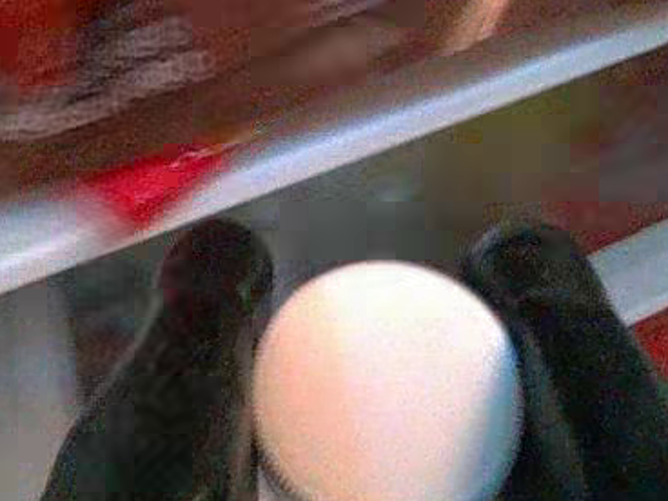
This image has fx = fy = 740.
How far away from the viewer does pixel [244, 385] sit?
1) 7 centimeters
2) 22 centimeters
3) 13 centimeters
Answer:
1
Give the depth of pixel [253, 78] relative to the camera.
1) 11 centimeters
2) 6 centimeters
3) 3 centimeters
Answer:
1
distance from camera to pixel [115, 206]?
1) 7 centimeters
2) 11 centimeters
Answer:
2
